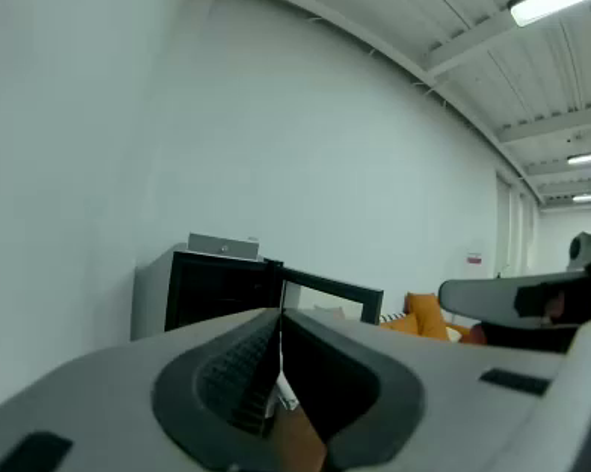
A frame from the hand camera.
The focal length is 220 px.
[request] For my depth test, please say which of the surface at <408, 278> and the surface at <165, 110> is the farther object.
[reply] The surface at <408, 278>, it's more distant.
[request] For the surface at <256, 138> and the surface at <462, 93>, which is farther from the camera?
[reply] The surface at <462, 93> is deeper.
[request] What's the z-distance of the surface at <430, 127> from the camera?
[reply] It's 182.0 centimetres away.
